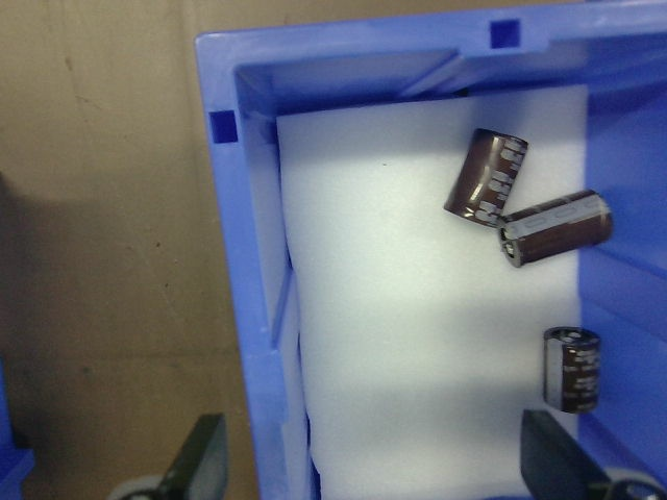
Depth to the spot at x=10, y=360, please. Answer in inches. 11.7 inches
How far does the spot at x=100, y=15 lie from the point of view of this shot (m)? 0.257 meters
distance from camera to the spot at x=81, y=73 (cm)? 26.3 centimeters
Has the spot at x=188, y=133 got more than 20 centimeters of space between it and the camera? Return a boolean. true
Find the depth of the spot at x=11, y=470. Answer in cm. 28.6 centimeters
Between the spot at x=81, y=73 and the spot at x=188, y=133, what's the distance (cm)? 6.5 centimeters
